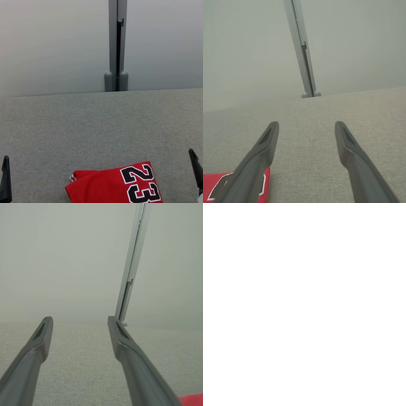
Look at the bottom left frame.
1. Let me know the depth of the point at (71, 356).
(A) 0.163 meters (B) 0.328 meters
(B)
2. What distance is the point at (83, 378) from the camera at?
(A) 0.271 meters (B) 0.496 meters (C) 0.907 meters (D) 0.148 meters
(A)
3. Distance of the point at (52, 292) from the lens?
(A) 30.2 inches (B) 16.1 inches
(A)
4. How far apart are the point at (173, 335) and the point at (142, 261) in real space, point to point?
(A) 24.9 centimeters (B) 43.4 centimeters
(B)
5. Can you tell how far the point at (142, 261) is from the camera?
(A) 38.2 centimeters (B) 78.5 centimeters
(B)
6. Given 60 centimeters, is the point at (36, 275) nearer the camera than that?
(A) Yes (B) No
(B)
